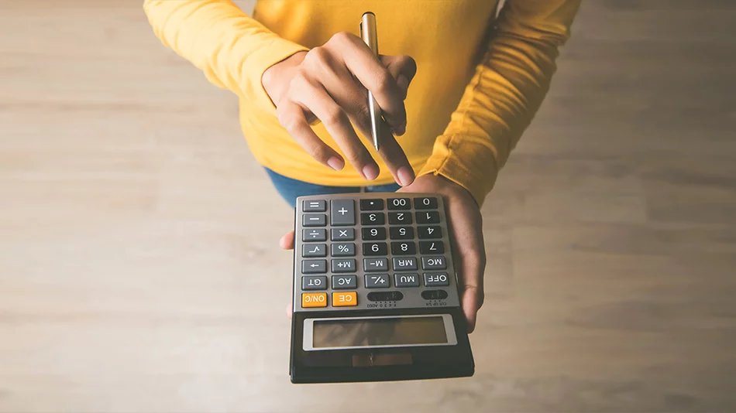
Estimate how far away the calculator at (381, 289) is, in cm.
43.7
